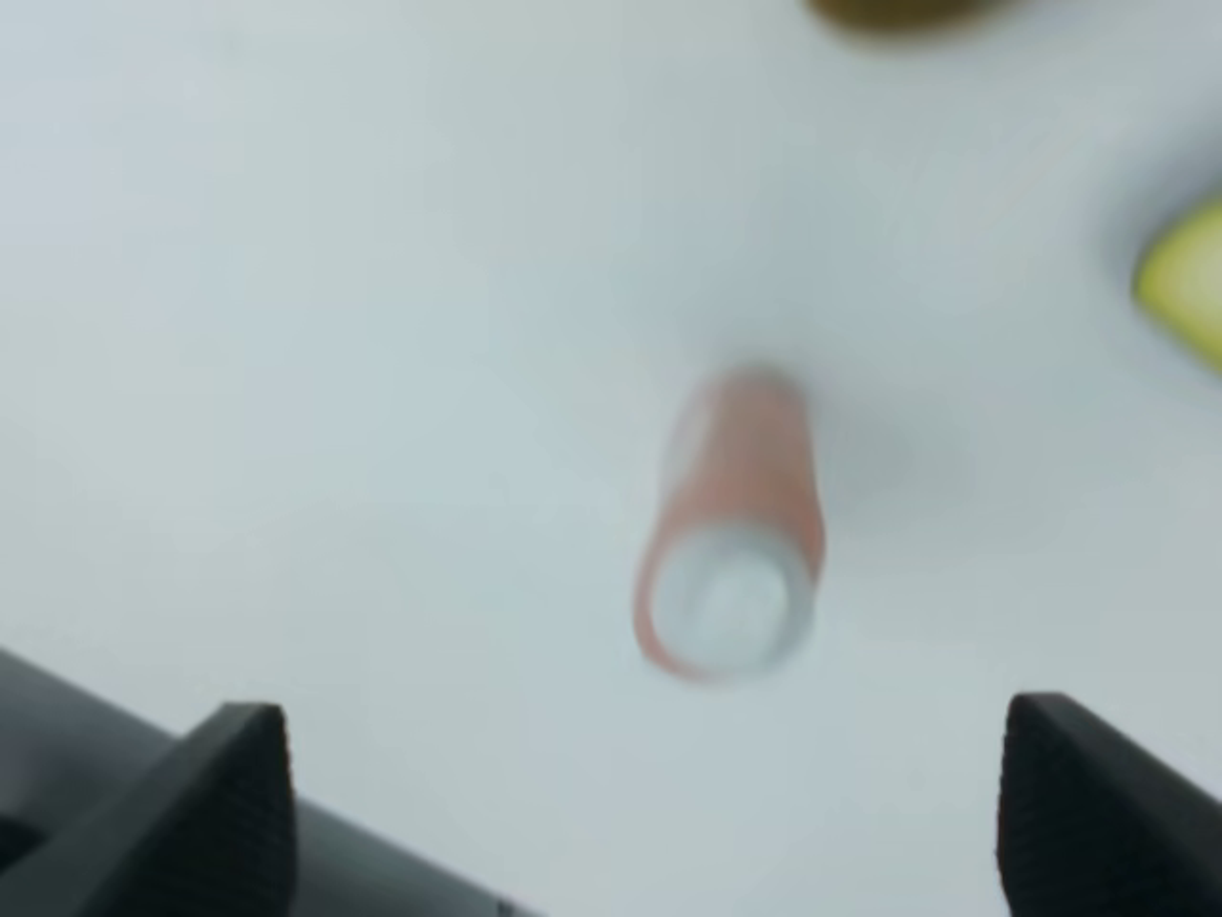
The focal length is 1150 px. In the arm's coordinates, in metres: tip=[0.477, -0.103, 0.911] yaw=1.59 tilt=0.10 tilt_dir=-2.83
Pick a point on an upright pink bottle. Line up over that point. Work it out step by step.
Upright pink bottle: pixel (734, 526)
Spot straight below the gripper: (644, 378)
Offset right in the image ≈ 0.014 m
Offset up in the image ≈ -0.002 m
Image right, in the arm's axes = (cos(yaw), sin(yaw)) = (cos(1.59), sin(1.59)) = (-0.019, 1.000)
Image up, in the arm's axes = (-sin(yaw), cos(yaw)) = (-1.000, -0.019)
Move = offset right × image right + offset up × image up = 0.014 × (-0.019, 1.000) + (-0.002) × (-1.000, -0.019) = (0.002, 0.014) m
Target = tip + move = (0.477, -0.103) + (0.002, 0.014) = (0.479, -0.089) m
Length of the move = √(0.002² + 0.014²) = 0.014 m
Lined up before moving (within 0.02 m)? 0.014 < 0.02, so yes
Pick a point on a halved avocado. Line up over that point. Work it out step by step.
Halved avocado: pixel (1192, 279)
Spot straight below the gripper: (644, 378)
Offset right in the image ≈ 0.120 m
Offset up in the image ≈ 0.028 m
Image right, in the arm's axes = (cos(yaw), sin(yaw)) = (cos(1.59), sin(1.59)) = (-0.019, 1.000)
Image up, in the arm's axes = (-sin(yaw), cos(yaw)) = (-1.000, -0.019)
Move = offset right × image right + offset up × image up = 0.120 × (-0.019, 1.000) + 0.028 × (-1.000, -0.019) = (-0.030, 0.119) m
Target = tip + move = (0.477, -0.103) + (-0.030, 0.119) = (0.447, 0.016) m
Length of the move = √((-0.030)² + 0.119²) = 0.123 m
Lined up before moving (within 0.02 m)? 0.123 ≥ 0.02, so no
